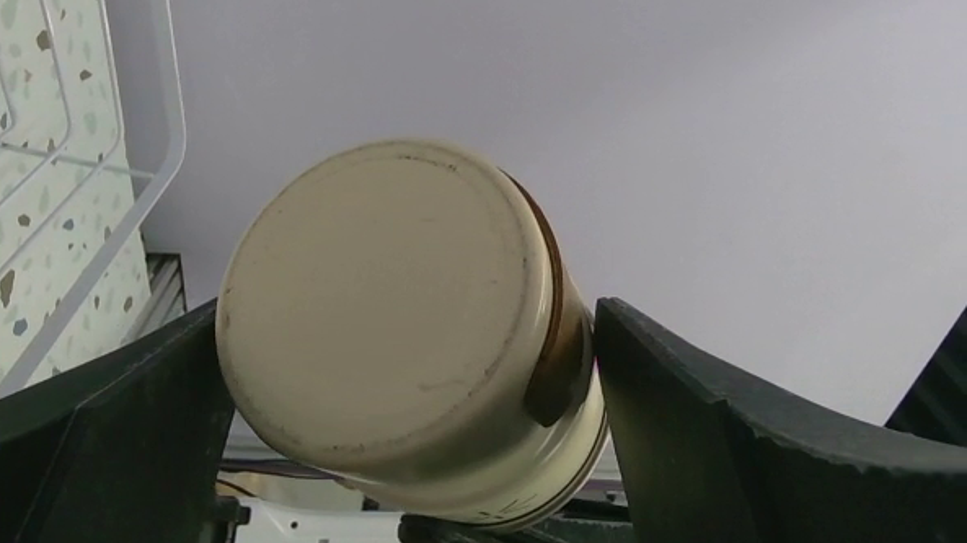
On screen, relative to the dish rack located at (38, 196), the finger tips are lower.
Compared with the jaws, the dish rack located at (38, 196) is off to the left.
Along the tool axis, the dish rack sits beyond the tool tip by 22.4 centimetres.
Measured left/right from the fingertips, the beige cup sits 0.1 centimetres to the left.
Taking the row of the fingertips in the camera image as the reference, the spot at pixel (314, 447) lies below it.
